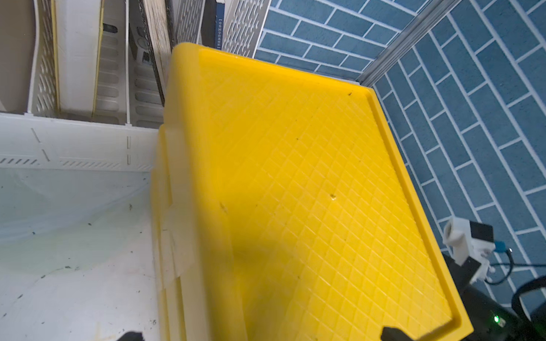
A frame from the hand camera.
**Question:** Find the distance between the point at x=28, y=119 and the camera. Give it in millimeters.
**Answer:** Approximately 219 mm

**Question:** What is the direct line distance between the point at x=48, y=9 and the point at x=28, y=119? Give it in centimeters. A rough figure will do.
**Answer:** Approximately 12 cm

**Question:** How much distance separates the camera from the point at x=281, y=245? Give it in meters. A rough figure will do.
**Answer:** Approximately 0.13 m

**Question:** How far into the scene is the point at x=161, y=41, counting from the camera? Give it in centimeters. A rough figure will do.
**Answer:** Approximately 31 cm

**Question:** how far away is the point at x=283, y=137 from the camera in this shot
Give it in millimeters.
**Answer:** Approximately 165 mm

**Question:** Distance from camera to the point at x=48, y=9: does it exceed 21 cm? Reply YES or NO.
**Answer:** YES

